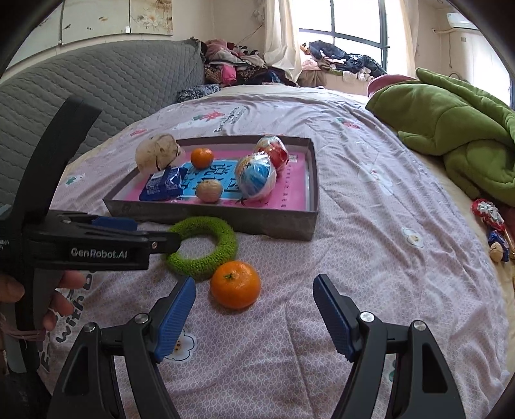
**Question:** If this photo were printed on thin paper and viewed from the printed side, on which side would the grey headboard located at x=133, y=79 be: left or right?
**Answer:** left

**Question:** Someone facing the camera is told to glance toward the grey headboard located at x=133, y=79. With 12 o'clock straight ahead, should they glance nearer 9 o'clock or 3 o'clock?
**Answer:** 3 o'clock

